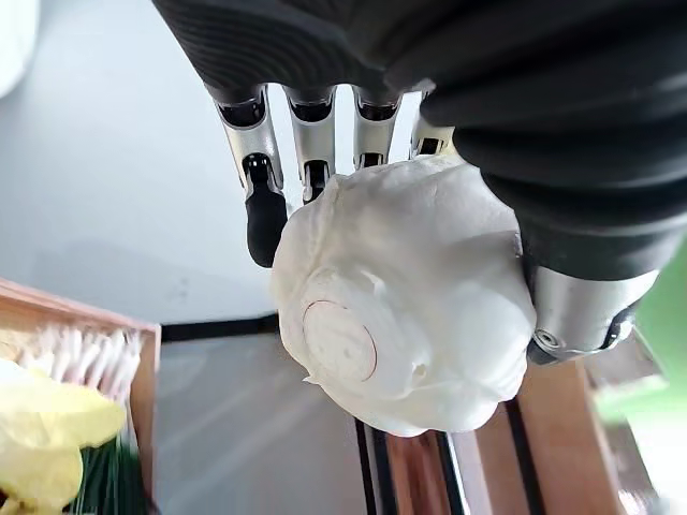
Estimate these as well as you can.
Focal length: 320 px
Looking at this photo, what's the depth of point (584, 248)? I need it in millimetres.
70 millimeters
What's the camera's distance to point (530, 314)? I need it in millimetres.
92 millimeters
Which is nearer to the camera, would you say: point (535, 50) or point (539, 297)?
point (535, 50)
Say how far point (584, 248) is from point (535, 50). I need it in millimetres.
43 millimeters
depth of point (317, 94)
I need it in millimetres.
112 millimeters
